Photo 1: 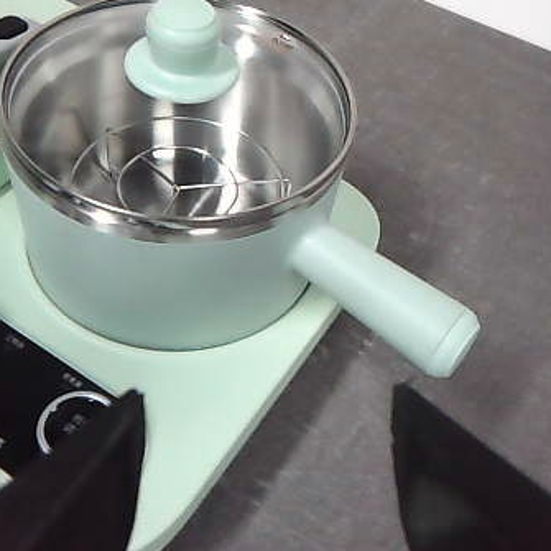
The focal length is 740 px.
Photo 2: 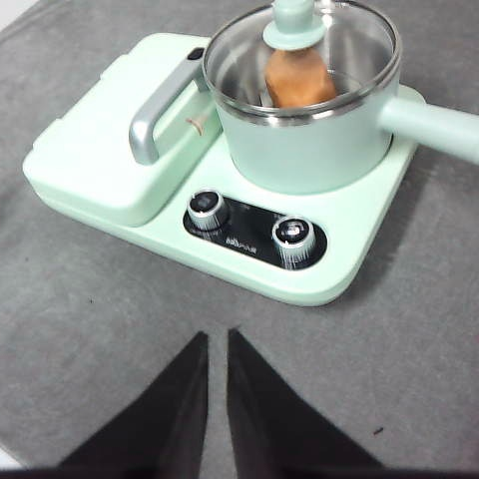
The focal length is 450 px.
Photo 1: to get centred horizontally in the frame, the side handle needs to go left.
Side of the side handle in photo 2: right.
